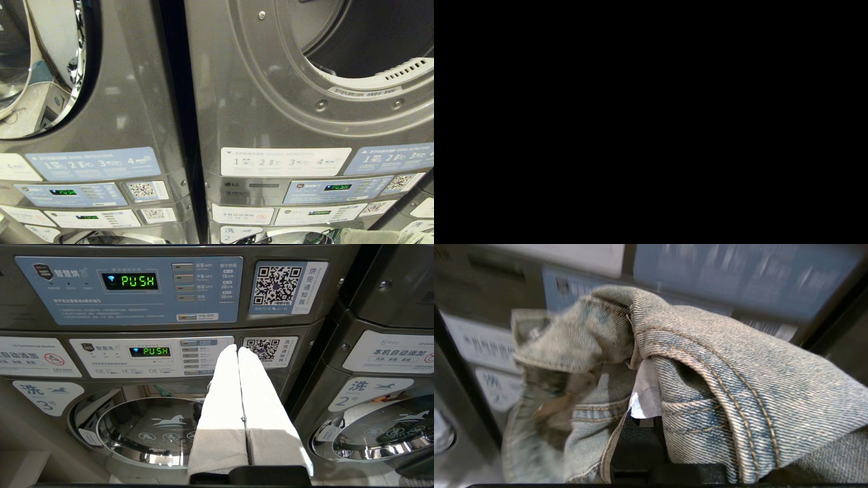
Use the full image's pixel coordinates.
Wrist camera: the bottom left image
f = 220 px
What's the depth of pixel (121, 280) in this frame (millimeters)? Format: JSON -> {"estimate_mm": 301}
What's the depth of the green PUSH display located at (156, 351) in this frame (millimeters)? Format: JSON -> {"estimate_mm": 408}
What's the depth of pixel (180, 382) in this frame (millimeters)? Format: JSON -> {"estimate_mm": 480}
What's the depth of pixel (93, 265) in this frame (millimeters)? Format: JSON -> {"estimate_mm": 284}
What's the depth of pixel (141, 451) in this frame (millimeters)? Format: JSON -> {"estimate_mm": 779}
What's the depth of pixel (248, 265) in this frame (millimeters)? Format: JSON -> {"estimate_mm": 301}
